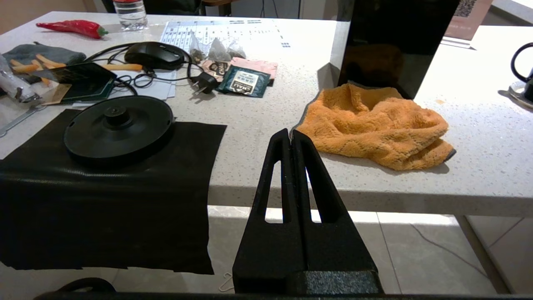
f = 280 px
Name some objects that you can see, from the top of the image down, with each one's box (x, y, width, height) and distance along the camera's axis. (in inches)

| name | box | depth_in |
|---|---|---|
| red chili pepper | [36, 20, 73, 19] | 24.3 |
| black computer mouse | [125, 42, 60, 28] | 19.7 |
| pink tea packet | [202, 57, 76, 28] | 19.6 |
| green tea packet | [218, 65, 52, 33] | 18.6 |
| orange cloth | [296, 84, 159, 86] | 14.7 |
| black round lid | [63, 96, 110, 64] | 13.8 |
| black mat | [0, 110, 226, 164] | 12.6 |

